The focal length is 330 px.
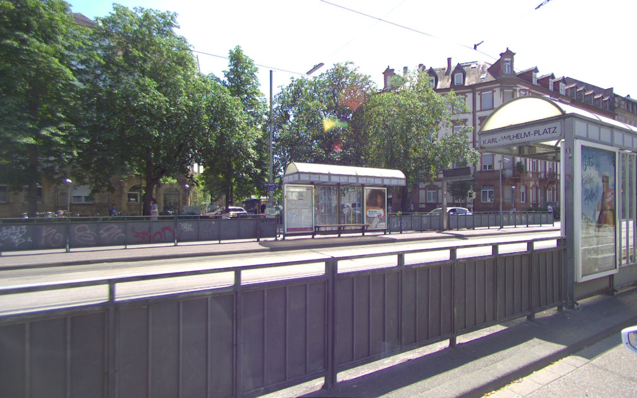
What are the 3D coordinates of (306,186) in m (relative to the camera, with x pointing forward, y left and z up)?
(13.27, 0.59, 0.58)

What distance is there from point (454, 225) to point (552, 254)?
47.7ft

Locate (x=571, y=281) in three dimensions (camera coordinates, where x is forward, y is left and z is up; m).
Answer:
(4.41, -3.38, -1.04)

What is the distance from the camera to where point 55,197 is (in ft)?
99.1

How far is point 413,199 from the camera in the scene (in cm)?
4295

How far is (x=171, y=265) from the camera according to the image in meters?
8.61

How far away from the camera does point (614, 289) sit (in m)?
5.36

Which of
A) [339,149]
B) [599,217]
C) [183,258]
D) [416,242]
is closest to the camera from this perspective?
[599,217]

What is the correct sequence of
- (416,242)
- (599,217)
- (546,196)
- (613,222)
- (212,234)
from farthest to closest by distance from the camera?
(546,196) > (416,242) > (212,234) > (613,222) > (599,217)

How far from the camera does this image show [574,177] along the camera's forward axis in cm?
443

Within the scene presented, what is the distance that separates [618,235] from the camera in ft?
17.9

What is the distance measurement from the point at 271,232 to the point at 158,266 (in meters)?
4.74

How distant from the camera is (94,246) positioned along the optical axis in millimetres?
9720

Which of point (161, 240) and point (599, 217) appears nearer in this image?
point (599, 217)

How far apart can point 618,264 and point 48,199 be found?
38.6 metres

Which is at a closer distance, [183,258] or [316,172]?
[183,258]

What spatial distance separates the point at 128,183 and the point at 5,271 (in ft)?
100

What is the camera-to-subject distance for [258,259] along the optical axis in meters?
9.24

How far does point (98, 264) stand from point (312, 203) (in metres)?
7.67

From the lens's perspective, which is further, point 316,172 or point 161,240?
point 316,172

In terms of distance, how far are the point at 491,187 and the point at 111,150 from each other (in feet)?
127

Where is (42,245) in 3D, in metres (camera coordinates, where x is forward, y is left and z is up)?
(9.09, 7.75, -1.18)

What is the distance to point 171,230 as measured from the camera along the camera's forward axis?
10.8 metres
